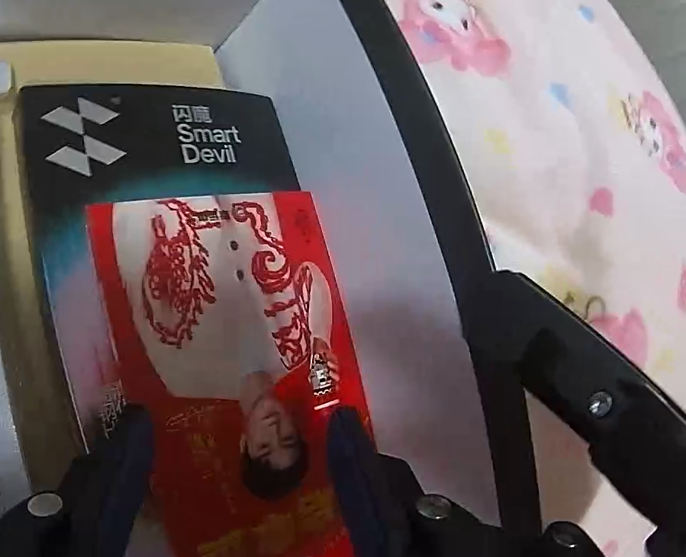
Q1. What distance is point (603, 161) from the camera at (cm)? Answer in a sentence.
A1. Point (603, 161) lies at roughly 27cm from the camera.

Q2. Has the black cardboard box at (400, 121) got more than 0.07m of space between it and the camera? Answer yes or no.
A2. Yes.

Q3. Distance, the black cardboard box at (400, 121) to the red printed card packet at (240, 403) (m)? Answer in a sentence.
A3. Taking depth into account, the black cardboard box at (400, 121) and the red printed card packet at (240, 403) are 0.11m apart.

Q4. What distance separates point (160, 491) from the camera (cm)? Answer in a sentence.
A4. The depth of point (160, 491) is 12cm.

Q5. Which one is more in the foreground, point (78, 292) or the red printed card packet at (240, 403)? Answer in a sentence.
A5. The nearer to the camera, of point (78, 292) and the red printed card packet at (240, 403), is point (78, 292).

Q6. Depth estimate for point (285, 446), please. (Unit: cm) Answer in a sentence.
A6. The camera is separated from point (285, 446) by 15cm.

